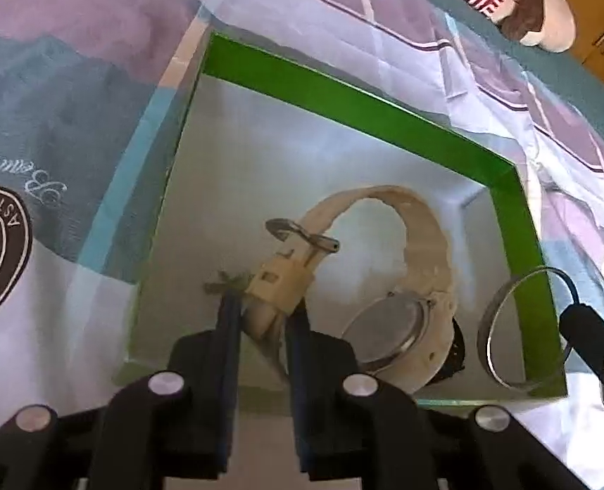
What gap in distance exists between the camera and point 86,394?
186 millimetres

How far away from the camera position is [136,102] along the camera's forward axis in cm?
27.8

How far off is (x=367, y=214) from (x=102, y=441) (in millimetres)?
286

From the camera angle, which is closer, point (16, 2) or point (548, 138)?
point (16, 2)

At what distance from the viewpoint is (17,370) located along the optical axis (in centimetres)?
17.3

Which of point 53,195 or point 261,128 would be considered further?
point 261,128

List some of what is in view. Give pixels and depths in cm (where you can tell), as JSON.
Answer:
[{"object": "cream watch", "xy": [409, 265]}, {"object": "small dark trinket", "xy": [222, 282]}, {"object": "silver bangle", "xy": [507, 329]}, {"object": "green box", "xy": [359, 105], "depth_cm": 29.0}]

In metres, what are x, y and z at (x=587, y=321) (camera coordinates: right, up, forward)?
(0.137, -0.041, 0.174)

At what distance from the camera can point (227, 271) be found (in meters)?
0.256

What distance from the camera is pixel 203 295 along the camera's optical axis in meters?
0.241

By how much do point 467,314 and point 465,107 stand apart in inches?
10.68

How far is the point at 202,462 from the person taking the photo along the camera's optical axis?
0.067 meters

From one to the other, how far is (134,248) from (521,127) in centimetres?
56.6

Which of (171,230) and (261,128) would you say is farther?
(261,128)

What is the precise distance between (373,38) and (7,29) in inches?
16.21

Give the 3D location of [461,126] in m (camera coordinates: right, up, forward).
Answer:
(0.189, 0.133, 0.470)

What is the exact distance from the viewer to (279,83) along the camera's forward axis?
274mm

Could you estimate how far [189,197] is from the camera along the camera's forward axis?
0.870ft
